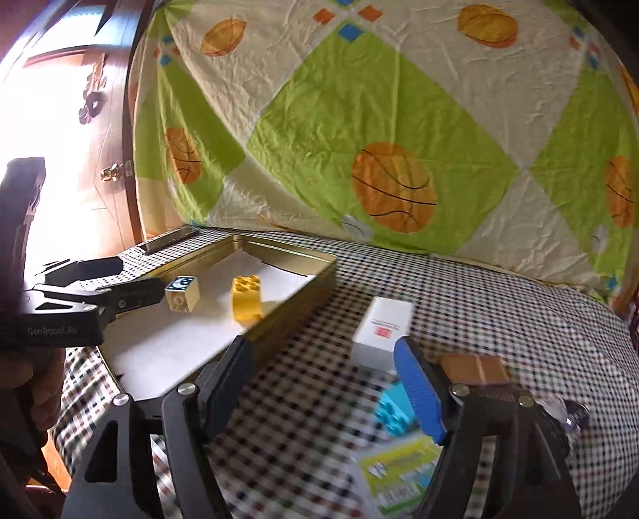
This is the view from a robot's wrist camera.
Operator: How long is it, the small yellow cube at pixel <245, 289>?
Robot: 4.9 cm
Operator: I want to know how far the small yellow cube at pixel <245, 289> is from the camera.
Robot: 25.5 cm
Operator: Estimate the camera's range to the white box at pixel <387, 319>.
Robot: 20.9 cm
